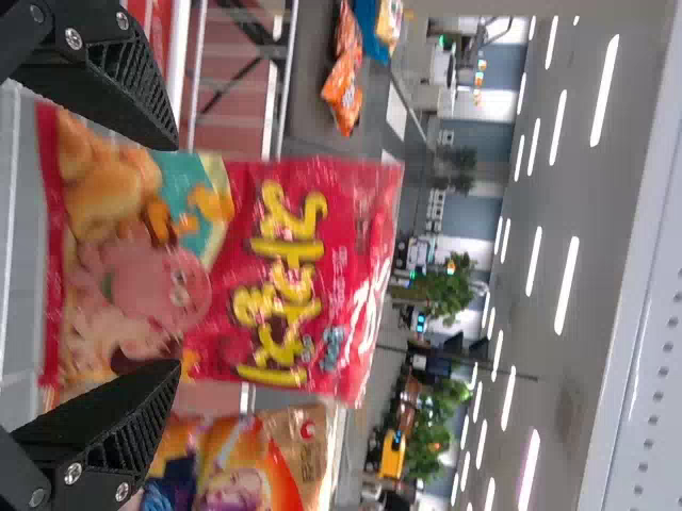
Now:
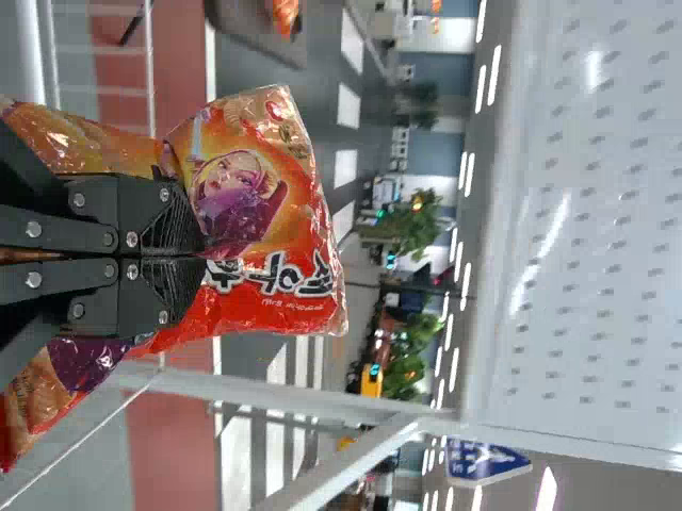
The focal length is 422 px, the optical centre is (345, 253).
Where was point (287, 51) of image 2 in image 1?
[345, 145]
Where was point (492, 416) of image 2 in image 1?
out of view
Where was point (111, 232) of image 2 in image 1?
moved
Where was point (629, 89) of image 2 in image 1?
out of view
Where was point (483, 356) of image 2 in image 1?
out of view
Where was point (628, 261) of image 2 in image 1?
out of view
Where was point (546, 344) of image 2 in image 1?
out of view
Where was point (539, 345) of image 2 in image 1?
out of view
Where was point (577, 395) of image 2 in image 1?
out of view
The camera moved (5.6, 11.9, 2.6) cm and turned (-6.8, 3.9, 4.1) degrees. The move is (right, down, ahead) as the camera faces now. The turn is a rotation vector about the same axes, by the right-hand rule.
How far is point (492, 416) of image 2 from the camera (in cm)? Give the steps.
Same point in image 1: out of view, so can't triangulate
Estimated depth ≈ 30.1 cm
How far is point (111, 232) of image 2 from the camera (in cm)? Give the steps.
Same point in image 1: it moved, so can't triangulate
Estimated depth ≈ 12.2 cm
